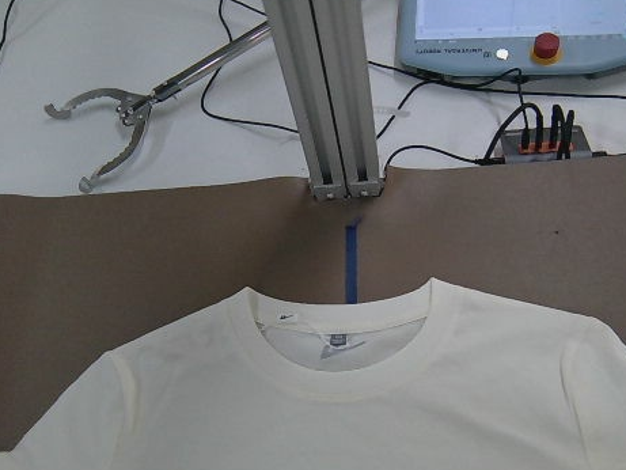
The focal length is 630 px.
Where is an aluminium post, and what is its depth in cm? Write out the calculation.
Pixel: (323, 88)
Endpoints: (288, 91), (368, 81)
Size in pixels = √((368 − 288)² + (91 − 81)²) = 81 px
Physical size ≈ 6.2 cm
Depth = focal length × physical size / size in pixels = 630 × 6.2 / 81 = 48.2 cm
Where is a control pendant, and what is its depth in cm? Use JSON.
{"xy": [519, 21], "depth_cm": 77.2}
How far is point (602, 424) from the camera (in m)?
0.485
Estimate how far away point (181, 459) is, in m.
0.503
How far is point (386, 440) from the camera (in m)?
0.496
